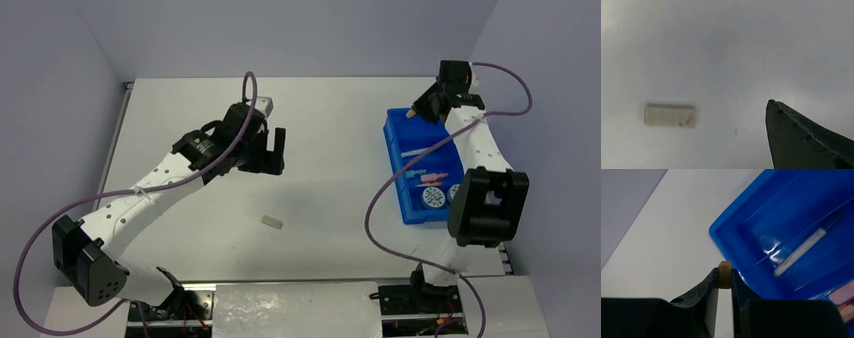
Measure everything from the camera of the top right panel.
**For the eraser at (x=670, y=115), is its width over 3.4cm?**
No.

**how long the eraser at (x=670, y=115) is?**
Around 6cm.

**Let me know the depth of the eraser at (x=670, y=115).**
Around 35cm.

